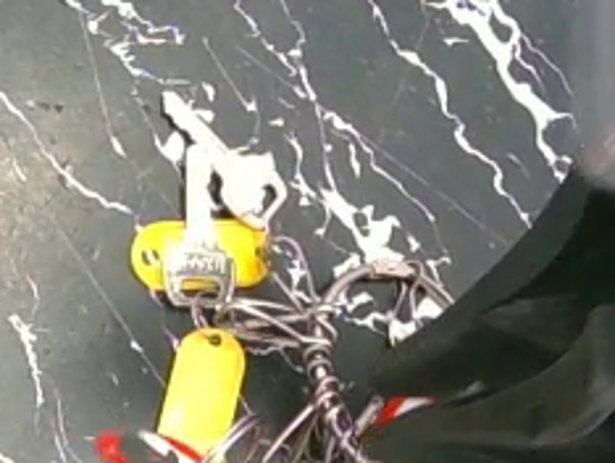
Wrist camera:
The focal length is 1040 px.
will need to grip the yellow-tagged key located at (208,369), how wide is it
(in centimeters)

2.2

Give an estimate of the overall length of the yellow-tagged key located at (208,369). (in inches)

1.5

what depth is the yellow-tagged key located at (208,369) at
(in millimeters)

325

